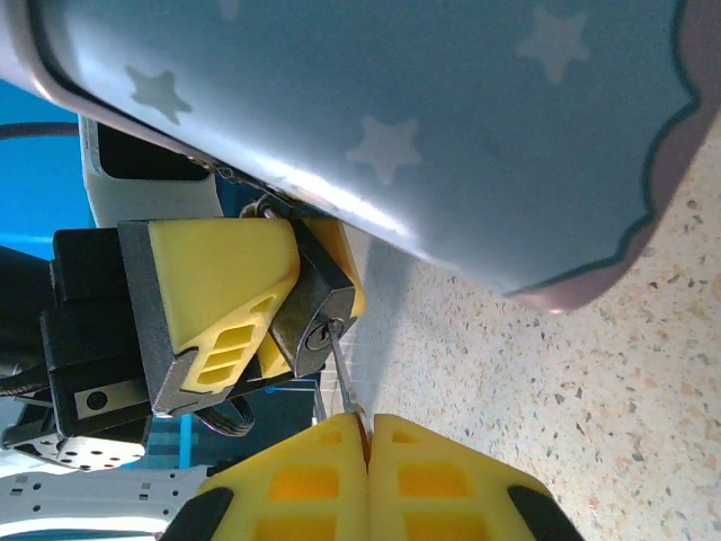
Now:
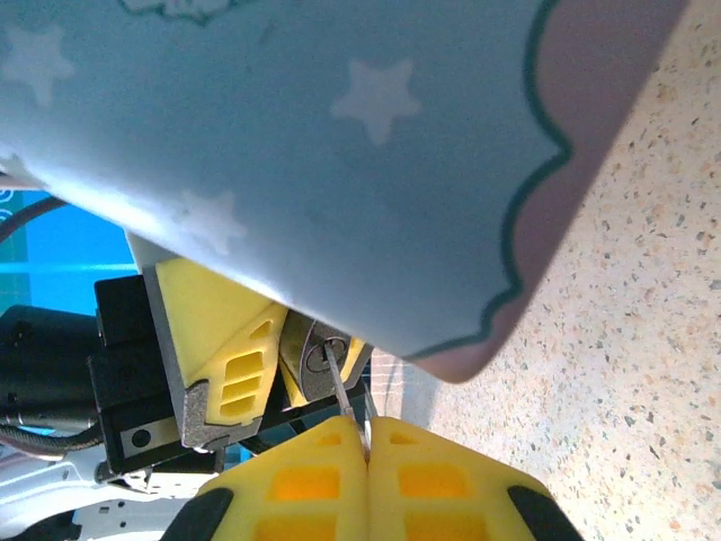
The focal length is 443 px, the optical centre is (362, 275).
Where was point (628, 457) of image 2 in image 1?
[555, 435]
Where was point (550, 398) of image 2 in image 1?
[486, 381]
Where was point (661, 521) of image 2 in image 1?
[582, 498]
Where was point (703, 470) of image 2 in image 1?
[624, 443]
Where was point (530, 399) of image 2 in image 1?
[467, 383]
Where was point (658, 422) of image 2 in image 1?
[586, 397]
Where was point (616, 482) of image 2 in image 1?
[542, 462]
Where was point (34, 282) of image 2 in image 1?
out of view
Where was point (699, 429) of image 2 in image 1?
[623, 402]
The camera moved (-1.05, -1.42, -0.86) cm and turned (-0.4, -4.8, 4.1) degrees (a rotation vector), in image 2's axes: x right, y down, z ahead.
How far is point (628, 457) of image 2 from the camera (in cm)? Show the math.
In image 1: (555, 435)
Lens distortion: small
Without the rotation = (555, 435) rotated by (0.4, 4.8, -4.1) degrees = (612, 422)
Parallax in y = 422 − 457 = -35 px
Pixels from centre = 422 − 275 = 147 px
Depth = (focal length × move down − pixels from centre × move ahead) ÷ parallax = (443 × (-1.42) − 147 × (-0.86)) ÷ (-35) = (-629.06 − (-126.42)) ÷ (-35) = -502.64 ÷ (-35) = 14.4 cm
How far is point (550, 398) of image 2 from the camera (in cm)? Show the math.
In image 1: (486, 381)
Lens distortion: small
Without the rotation = (486, 381) rotated by (0.4, 4.8, -4.1) degrees = (534, 370)
Parallax in y = 370 − 398 = -28 px
Pixels from centre = 370 − 275 = 95 px
Depth = (focal length × move down − pixels from centre × move ahead) ÷ parallax = (443 × (-1.42) − 95 × (-0.86)) ÷ (-28) = (-629.06 − (-81.7)) ÷ (-28) = -547.36 ÷ (-28) = 19.5 cm
